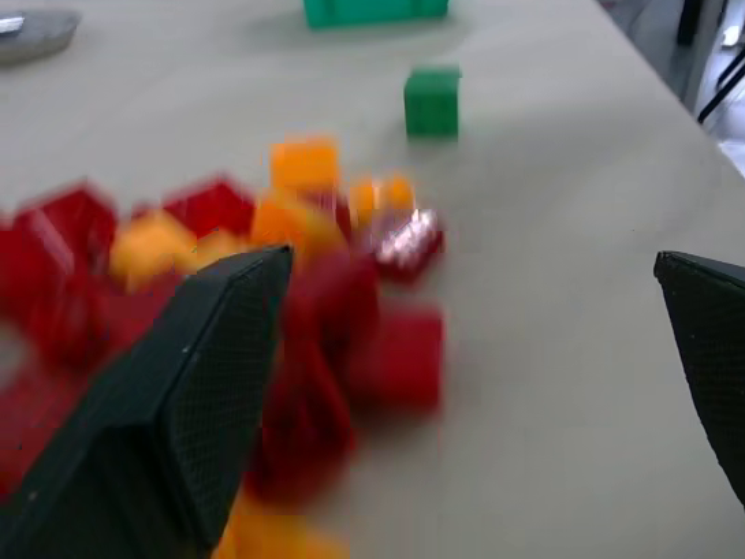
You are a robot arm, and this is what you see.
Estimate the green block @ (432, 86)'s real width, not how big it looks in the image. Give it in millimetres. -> Best guess: 31 mm.
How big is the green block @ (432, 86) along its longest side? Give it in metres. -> I'd guess 0.046 m.
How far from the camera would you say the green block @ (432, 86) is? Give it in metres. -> I'd estimate 0.323 m.
